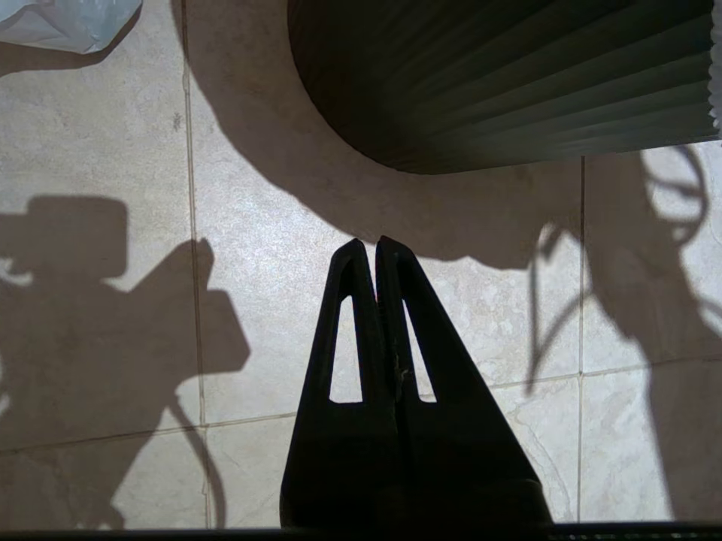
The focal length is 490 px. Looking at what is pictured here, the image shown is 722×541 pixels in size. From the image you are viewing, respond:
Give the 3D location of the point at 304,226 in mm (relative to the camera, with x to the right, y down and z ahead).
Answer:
(-38, -29, 331)

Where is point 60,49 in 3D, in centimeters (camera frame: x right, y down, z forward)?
(-17.1, -12.6, 27.2)

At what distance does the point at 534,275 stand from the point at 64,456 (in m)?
0.349

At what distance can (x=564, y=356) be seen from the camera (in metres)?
0.413

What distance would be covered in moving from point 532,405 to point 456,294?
116 millimetres

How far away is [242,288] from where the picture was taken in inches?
12.50

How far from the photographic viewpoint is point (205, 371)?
312mm

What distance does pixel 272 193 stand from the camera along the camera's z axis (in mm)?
322

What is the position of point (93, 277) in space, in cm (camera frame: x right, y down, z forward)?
(-15.8, 0.4, 28.3)

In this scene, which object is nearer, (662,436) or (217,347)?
(217,347)

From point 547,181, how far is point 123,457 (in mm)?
360

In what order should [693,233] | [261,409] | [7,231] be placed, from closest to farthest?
[7,231]
[261,409]
[693,233]

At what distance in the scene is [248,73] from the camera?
0.312 metres

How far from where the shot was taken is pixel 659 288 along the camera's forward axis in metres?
0.447

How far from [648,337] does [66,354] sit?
0.453 m

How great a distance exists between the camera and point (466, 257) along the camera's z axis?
37.5cm

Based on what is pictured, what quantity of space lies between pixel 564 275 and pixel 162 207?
0.307 m

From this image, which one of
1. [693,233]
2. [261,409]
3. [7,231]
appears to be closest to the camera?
[7,231]

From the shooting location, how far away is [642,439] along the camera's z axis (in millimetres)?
453

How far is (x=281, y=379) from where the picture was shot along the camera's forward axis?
33.0 cm

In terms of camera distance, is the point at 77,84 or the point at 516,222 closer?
the point at 77,84

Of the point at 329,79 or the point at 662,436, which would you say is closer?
the point at 329,79

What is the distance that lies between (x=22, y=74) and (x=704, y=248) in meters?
0.540
